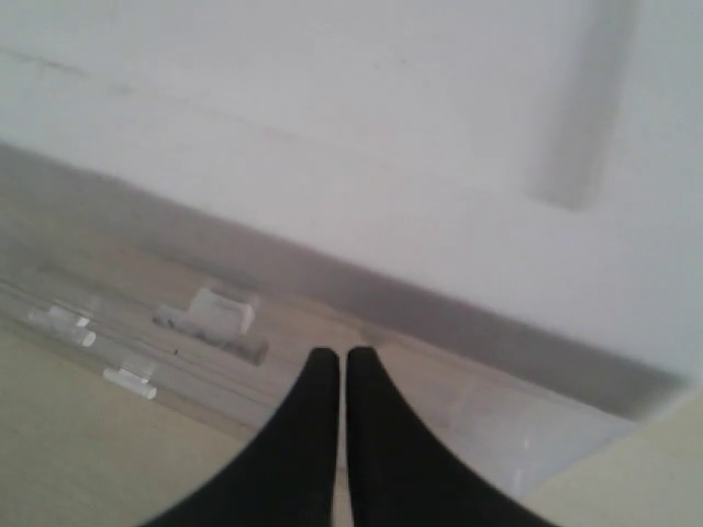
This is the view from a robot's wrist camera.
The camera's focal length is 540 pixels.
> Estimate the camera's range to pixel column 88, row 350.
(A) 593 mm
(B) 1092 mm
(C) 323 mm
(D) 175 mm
(C) 323 mm
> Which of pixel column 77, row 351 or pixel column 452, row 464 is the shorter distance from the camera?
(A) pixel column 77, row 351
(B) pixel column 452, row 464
(B) pixel column 452, row 464
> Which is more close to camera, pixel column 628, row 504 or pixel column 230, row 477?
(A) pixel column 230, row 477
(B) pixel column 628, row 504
(A) pixel column 230, row 477
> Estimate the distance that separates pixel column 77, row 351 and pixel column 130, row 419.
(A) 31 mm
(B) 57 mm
(B) 57 mm
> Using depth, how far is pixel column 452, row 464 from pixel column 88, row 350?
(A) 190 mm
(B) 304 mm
(B) 304 mm
